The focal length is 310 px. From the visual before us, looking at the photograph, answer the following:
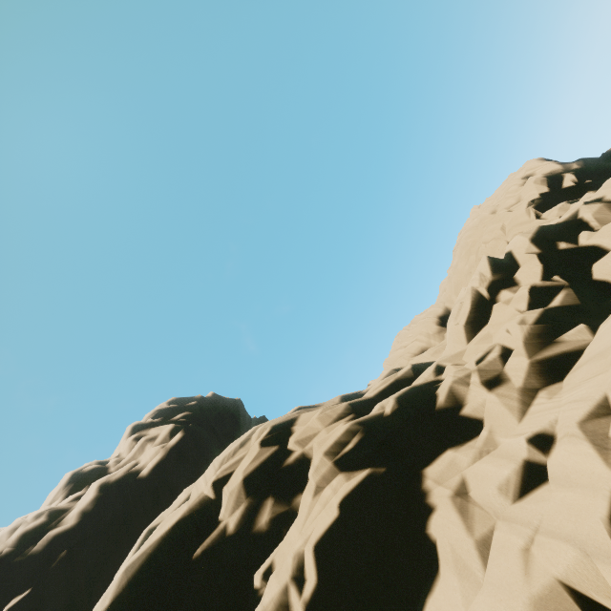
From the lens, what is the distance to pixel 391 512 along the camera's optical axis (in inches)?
351

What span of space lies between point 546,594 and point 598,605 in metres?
0.72

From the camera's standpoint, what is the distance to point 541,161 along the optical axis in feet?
80.3

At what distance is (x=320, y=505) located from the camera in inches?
379

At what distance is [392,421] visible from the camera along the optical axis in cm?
1086

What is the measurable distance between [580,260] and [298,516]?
1480cm

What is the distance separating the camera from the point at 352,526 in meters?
8.69

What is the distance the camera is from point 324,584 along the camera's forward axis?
7.80 metres

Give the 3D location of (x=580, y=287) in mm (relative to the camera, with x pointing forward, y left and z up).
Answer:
(12023, -10840, 695)

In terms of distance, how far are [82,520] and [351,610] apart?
2747 cm

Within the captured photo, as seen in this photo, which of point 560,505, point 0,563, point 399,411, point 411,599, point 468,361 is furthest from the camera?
point 0,563

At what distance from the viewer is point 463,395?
10391mm

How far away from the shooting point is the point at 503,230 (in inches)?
764

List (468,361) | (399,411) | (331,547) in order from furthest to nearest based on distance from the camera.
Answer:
1. (468,361)
2. (399,411)
3. (331,547)

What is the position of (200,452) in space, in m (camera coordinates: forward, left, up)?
(31.02, 10.71, -14.97)

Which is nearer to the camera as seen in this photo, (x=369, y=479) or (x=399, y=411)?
(x=369, y=479)

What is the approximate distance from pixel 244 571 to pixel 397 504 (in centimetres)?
567

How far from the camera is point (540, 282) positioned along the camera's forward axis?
1268 centimetres

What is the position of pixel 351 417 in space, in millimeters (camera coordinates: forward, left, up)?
(12242, -1855, -4495)

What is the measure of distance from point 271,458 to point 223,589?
4126mm

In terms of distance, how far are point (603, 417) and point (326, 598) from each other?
26.2ft

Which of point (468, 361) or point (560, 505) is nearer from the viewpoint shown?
point (560, 505)
